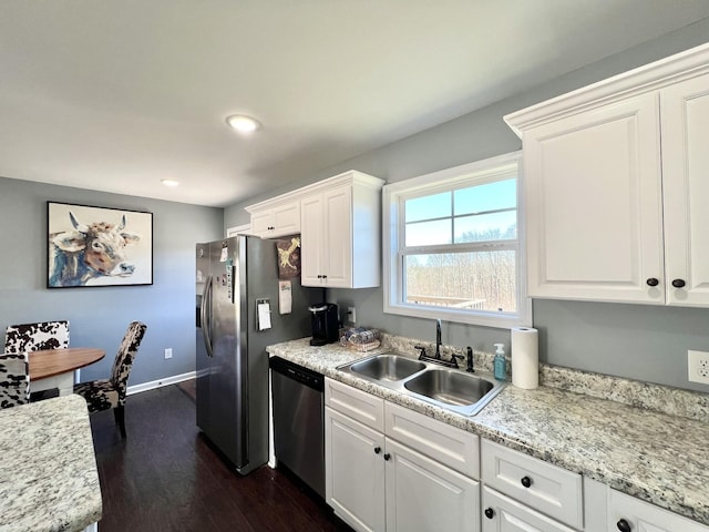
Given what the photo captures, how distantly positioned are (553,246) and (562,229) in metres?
0.08

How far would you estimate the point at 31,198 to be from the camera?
10.3ft

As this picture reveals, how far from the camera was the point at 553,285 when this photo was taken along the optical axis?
1313 millimetres

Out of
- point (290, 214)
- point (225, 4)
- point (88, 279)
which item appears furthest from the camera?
point (88, 279)

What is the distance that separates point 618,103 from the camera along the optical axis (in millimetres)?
1153

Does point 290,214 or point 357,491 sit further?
point 290,214

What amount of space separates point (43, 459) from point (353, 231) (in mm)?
1752

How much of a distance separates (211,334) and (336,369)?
1.32 m

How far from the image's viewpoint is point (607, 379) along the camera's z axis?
4.58 feet

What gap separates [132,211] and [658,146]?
4642 millimetres

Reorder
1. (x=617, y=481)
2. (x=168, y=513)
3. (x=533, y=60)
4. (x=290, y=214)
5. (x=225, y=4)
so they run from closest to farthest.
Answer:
(x=617, y=481) < (x=225, y=4) < (x=533, y=60) < (x=168, y=513) < (x=290, y=214)

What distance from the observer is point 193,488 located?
210 centimetres

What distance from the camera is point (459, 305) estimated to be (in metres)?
2.02

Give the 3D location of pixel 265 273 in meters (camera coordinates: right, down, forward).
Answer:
(-0.70, 0.06, 2.38)

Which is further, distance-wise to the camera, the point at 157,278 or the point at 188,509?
the point at 157,278

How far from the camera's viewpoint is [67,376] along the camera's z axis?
2.34 m

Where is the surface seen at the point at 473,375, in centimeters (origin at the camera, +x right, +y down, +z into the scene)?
(68, 62, 172)

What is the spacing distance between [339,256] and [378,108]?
999mm

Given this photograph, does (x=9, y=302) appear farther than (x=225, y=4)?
Yes

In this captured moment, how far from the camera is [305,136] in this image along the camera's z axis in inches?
87.1

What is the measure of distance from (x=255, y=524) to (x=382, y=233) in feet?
6.70

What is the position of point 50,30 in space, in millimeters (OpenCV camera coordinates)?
(-1216, -941, 1212)

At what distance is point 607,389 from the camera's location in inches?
54.7
